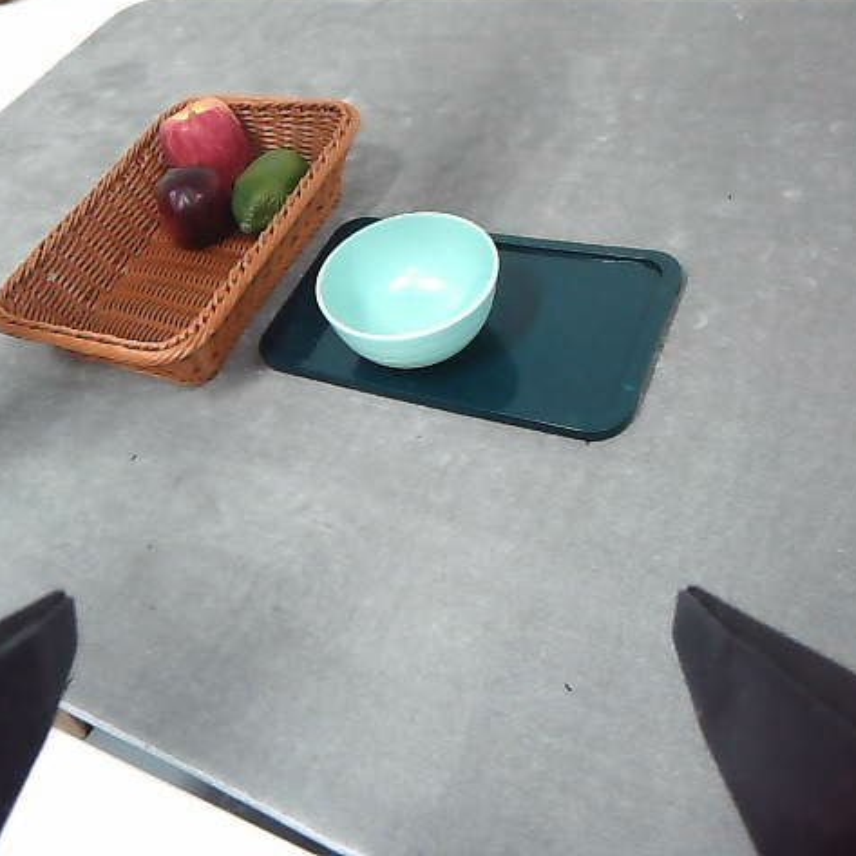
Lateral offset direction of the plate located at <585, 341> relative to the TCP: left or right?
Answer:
Right
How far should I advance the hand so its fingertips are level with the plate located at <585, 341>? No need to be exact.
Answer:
0.41 metres
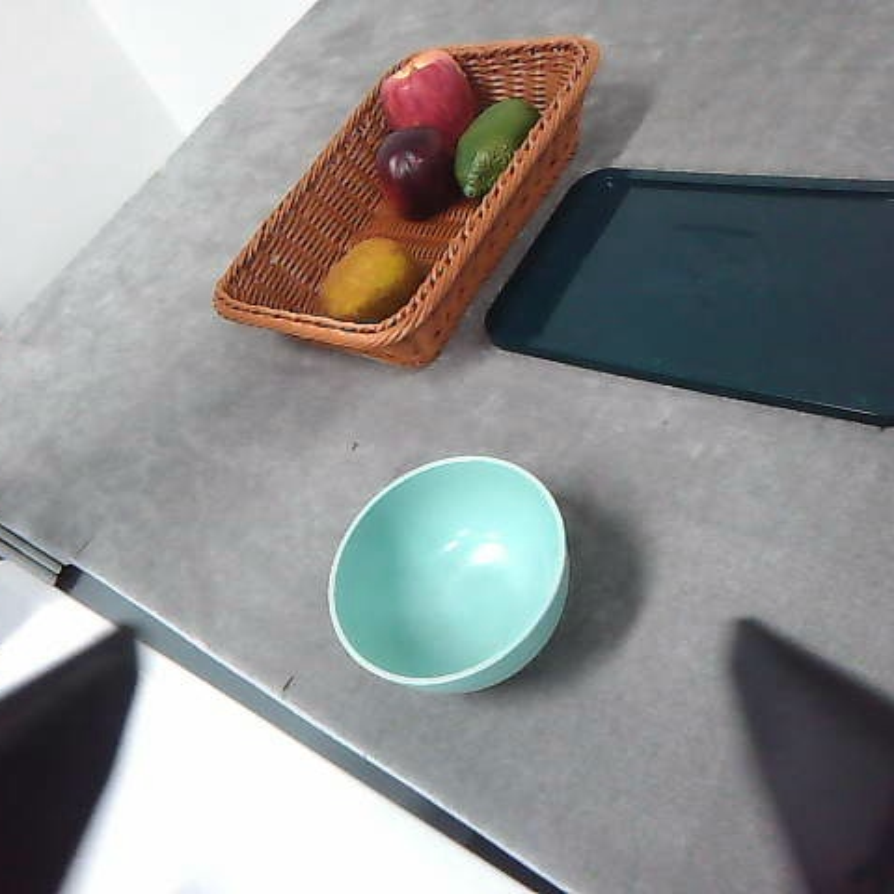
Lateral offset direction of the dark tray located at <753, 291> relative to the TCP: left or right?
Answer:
Right
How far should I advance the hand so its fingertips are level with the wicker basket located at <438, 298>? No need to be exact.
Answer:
0.40 metres
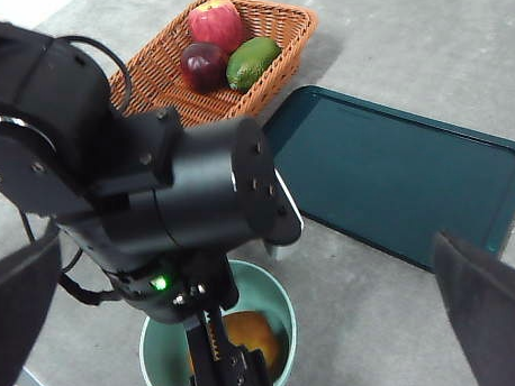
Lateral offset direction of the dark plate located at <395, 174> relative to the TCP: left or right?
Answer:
Right
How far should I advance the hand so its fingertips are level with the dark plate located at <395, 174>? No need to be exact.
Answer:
0.35 metres
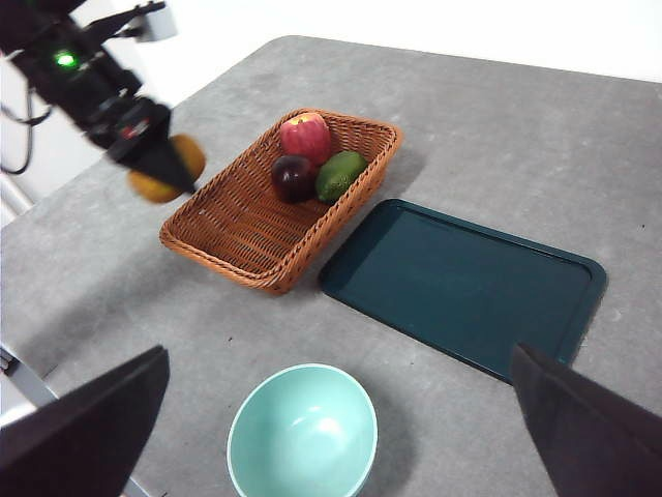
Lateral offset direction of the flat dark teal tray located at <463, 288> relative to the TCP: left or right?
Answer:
Right
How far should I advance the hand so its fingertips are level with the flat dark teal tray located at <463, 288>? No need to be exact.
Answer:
0.33 metres
